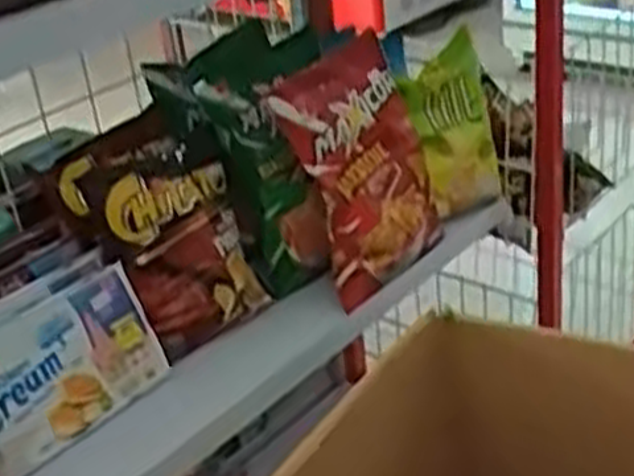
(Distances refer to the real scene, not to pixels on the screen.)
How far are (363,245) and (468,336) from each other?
1.224 feet

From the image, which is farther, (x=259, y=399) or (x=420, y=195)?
(x=420, y=195)

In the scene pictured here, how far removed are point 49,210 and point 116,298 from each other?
29.7 centimetres

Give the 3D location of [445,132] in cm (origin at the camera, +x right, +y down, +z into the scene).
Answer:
(15.4, -12.6, 120.7)

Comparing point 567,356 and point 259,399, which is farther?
point 259,399

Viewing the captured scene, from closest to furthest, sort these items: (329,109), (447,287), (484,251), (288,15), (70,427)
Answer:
(70,427) < (329,109) < (288,15) < (447,287) < (484,251)

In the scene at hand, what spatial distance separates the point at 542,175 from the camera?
49.98 inches

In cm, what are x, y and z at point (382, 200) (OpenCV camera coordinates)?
(7.0, -4.0, 107.6)

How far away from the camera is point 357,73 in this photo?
1.083m

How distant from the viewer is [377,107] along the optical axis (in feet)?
3.531

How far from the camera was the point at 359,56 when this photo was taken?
3.646 ft

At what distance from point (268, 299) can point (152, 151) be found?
20.4 cm

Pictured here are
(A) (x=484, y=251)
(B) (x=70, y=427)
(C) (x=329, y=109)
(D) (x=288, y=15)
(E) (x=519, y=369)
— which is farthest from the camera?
(A) (x=484, y=251)

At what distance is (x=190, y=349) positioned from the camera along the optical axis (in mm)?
1031

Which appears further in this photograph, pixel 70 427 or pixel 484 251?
pixel 484 251

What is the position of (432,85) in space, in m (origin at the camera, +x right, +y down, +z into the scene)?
(0.135, -0.179, 1.181)

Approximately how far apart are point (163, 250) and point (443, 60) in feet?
1.345

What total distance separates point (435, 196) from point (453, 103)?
124 mm

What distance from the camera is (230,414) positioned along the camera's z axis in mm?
942

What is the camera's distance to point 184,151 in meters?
1.076

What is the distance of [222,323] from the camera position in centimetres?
104.9

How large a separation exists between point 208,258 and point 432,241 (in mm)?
292

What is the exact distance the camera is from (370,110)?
1.068 m
